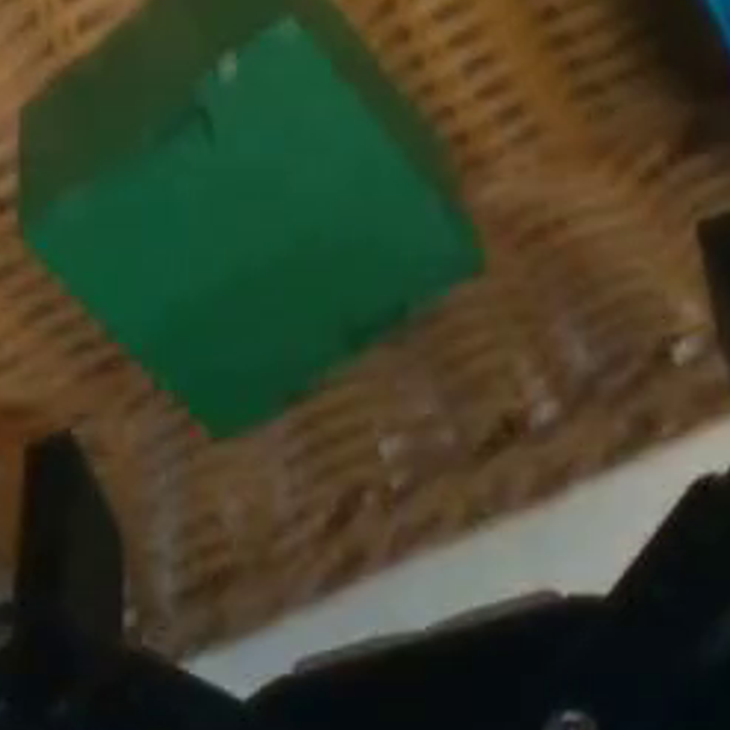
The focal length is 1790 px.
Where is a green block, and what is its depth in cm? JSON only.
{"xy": [234, 193], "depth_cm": 25.9}
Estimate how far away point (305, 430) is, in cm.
31.4
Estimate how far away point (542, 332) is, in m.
0.299
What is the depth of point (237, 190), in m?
0.259
